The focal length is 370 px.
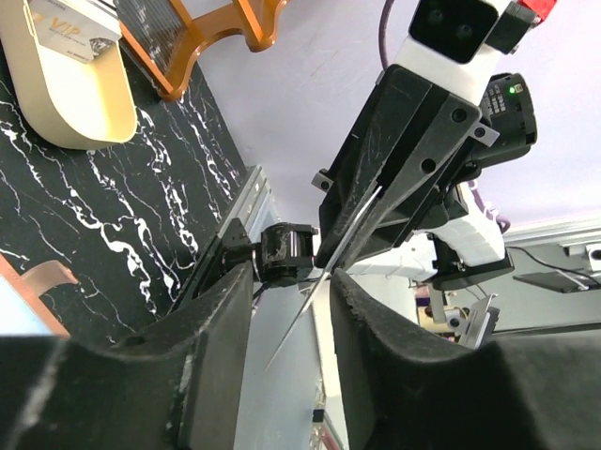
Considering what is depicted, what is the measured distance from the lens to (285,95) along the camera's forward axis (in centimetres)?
70.3

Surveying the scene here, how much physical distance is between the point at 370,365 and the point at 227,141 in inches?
26.04

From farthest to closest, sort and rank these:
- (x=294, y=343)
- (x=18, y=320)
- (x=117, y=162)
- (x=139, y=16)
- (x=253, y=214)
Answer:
(x=294, y=343) → (x=253, y=214) → (x=139, y=16) → (x=117, y=162) → (x=18, y=320)

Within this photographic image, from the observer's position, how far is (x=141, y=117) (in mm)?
466

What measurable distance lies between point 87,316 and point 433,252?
45.4 centimetres

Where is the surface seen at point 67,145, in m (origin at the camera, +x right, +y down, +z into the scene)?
(-0.208, -0.075, 0.334)

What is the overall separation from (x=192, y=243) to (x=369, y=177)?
0.371 m

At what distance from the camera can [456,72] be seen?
21.0cm

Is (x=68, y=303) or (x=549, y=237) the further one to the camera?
(x=549, y=237)

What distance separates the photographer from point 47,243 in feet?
1.030

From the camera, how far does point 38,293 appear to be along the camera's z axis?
0.285 metres

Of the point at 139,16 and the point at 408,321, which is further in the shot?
the point at 139,16

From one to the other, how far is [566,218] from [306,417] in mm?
676

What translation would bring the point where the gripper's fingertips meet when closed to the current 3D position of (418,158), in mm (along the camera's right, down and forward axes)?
(71, -57, 55)

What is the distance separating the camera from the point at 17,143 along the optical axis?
1.005ft

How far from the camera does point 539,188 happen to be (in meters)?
0.700

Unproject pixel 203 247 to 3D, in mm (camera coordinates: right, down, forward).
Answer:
(-133, 30, 542)

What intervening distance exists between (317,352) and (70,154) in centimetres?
76.2

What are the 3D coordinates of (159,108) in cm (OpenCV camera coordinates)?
(-18.6, -16.5, 50.6)

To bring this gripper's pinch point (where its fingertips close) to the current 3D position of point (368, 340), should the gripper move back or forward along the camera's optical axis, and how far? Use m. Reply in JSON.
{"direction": "back", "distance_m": 0.072}

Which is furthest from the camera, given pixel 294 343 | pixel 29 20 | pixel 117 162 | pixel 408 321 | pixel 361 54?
pixel 294 343

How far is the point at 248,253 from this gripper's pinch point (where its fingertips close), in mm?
410

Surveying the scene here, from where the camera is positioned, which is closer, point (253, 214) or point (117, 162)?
point (117, 162)

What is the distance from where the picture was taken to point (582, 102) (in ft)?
1.939

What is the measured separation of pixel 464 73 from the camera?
0.210m

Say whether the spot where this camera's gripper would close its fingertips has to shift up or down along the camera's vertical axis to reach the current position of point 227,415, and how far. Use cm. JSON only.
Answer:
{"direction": "down", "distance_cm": 3.3}

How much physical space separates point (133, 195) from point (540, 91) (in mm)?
634
